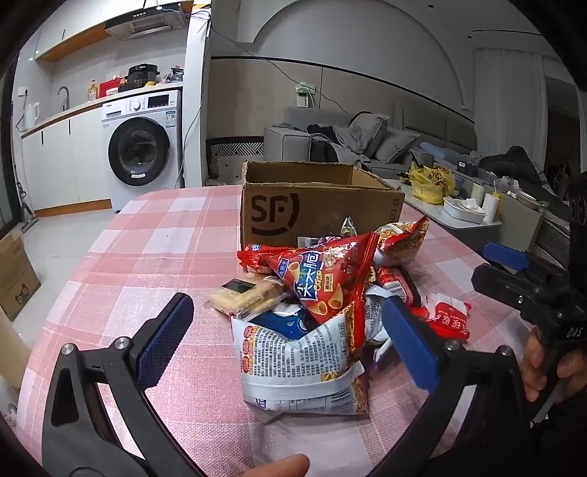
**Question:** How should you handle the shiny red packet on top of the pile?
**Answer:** Grip it gently and lift it slowly so that it isn't crushed and the packets beneath it don't slide.

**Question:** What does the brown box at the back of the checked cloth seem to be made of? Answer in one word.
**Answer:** Cardboard

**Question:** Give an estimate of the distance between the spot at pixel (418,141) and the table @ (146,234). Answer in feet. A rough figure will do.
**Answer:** Approx. 12 feet.

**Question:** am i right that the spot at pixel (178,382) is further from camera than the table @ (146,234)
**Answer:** No.

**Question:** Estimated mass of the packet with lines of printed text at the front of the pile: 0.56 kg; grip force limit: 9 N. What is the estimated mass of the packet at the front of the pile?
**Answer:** 0.56 kg

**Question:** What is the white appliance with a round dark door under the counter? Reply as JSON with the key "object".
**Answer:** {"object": "washing machine"}

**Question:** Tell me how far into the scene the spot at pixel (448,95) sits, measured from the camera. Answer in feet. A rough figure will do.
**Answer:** Approx. 9 feet.

